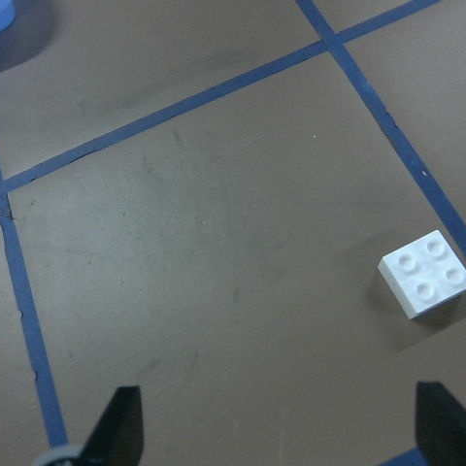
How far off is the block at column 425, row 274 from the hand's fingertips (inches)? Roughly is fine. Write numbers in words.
Four inches
